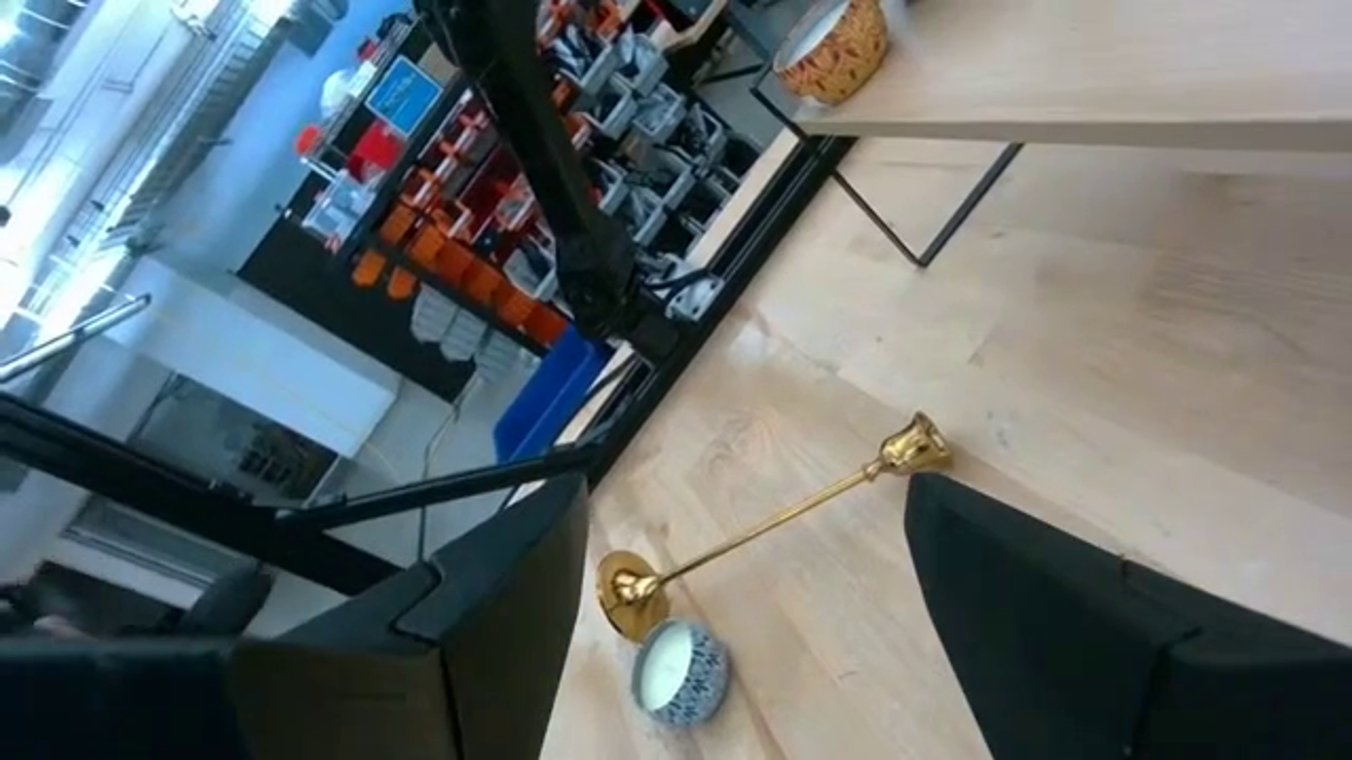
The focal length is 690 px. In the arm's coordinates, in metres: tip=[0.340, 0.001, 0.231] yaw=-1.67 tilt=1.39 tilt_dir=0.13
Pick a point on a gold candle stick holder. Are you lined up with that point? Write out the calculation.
Gold candle stick holder: at (913, 452)
Going straight down, the gripper lands: below the picture
Offset right in the picture ≈ -0.062 m
Offset up in the picture ≈ 0.201 m
Picture right, in the arm's axes = (cos(yaw), sin(yaw)) = (cos(-1.67), sin(-1.67)) = (-0.099, -0.995)
Picture up, in the arm's axes = (-sin(yaw), cos(yaw)) = (0.995, -0.099)
Move = offset right × picture right + offset up × picture up = -0.062 × (-0.099, -0.995) + 0.201 × (0.995, -0.099) = (0.206, 0.042) m
Goal = tip + move = (0.340, 0.001) + (0.206, 0.042) = (0.546, 0.043) m
Length of the move = √(0.206² + 0.042²) = 0.210 m
Lined up (within 0.02 m)? 0.210 ≥ 0.02, so no
